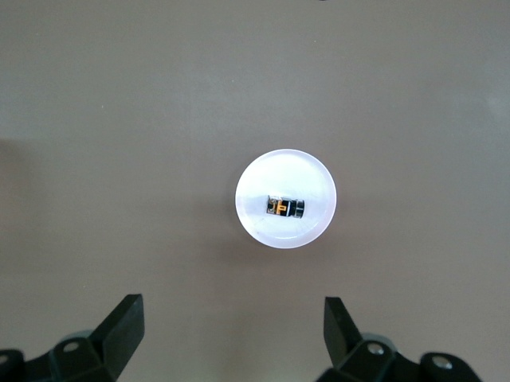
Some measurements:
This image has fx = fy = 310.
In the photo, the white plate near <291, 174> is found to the right of the gripper.
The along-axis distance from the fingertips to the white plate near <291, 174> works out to 41.9 centimeters.
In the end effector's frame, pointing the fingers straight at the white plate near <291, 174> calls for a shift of 7.9 centimeters right and 4.4 centimeters up.
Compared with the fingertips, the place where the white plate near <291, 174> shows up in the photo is higher.
